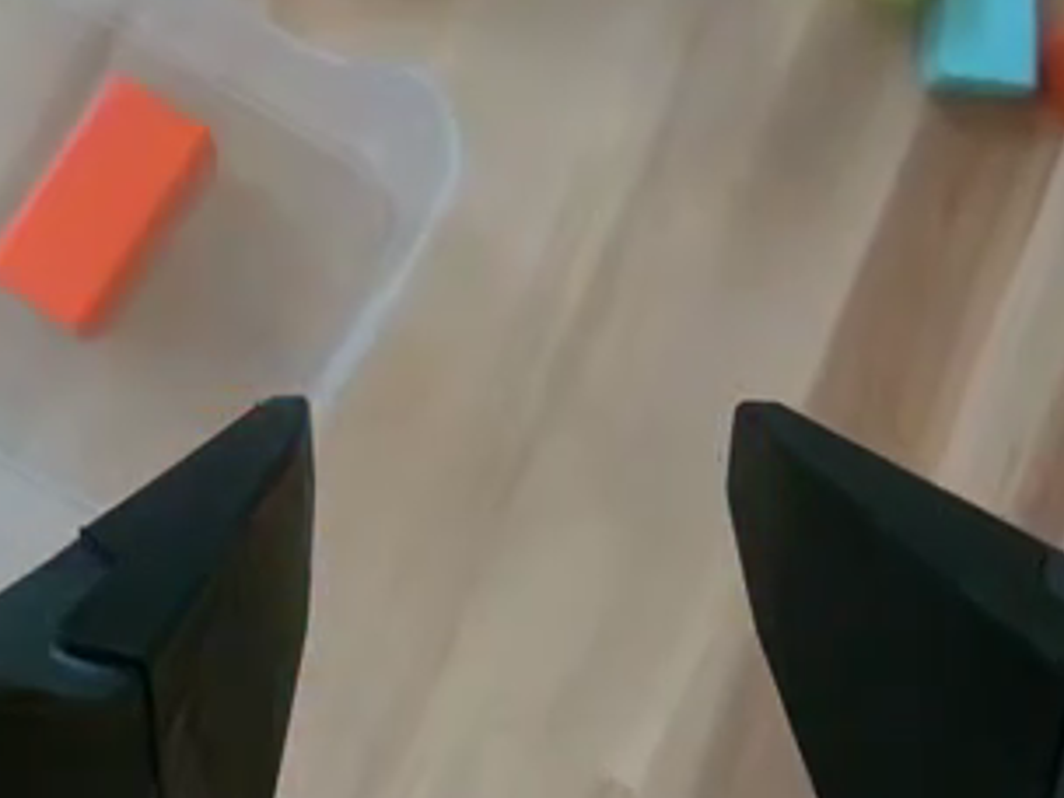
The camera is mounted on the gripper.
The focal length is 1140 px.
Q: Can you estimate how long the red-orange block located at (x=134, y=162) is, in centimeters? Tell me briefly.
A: The estimate for the length of the red-orange block located at (x=134, y=162) is 6.0 cm.
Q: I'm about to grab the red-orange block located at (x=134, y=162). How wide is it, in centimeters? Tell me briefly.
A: For the red-orange block located at (x=134, y=162), the width is 3.3 cm.
